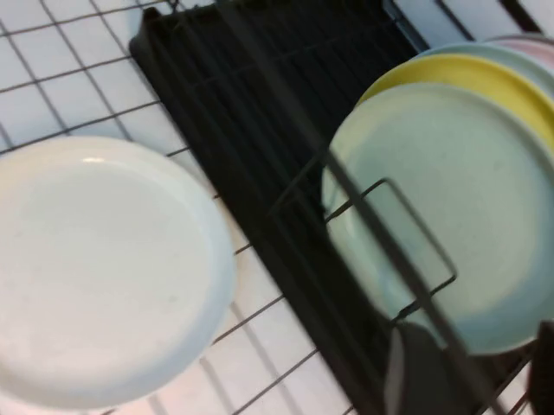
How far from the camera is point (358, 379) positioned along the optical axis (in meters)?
0.392

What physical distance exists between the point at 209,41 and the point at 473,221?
28.5 centimetres

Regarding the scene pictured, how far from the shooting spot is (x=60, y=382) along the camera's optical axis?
0.326 m

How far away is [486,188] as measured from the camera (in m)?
0.342

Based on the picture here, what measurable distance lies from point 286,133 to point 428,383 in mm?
400

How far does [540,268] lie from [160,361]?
10.00 inches

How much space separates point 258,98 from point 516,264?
0.259 meters

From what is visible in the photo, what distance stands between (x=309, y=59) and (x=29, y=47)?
0.838 ft

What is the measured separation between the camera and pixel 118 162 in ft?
1.329

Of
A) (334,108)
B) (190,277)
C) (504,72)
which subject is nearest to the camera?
(504,72)

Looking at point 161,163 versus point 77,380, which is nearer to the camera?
point 77,380

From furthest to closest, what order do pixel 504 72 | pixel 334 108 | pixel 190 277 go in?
pixel 334 108 → pixel 190 277 → pixel 504 72

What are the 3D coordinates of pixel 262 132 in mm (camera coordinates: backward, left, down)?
(-463, 7, -72)

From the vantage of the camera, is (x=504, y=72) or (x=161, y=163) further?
(x=161, y=163)

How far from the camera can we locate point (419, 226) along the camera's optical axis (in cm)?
38.1

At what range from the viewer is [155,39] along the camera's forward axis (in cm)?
44.6

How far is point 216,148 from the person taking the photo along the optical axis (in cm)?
43.6

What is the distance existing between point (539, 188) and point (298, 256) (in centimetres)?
18.0

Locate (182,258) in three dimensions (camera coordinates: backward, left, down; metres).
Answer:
(-0.395, 0.066, 0.034)

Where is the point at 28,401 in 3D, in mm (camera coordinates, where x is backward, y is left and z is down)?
(-308, 141, 110)

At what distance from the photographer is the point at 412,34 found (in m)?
0.599

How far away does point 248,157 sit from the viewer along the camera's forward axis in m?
0.443

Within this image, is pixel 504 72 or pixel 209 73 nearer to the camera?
pixel 504 72
